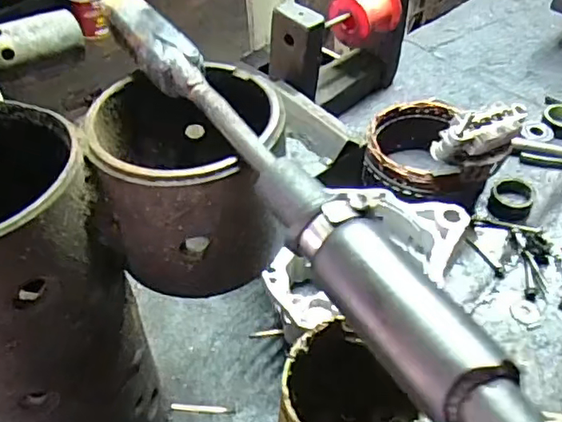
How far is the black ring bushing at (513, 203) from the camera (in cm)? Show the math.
Edges: (487, 201), (534, 201)
Real size ≈ 4.4 cm
Size in the image = 534 - 487 = 47 px
Focal length ≈ 560 px
Depth = focal length × real size / size in the image = 560 × 4.4 / 47 = 52.4 cm
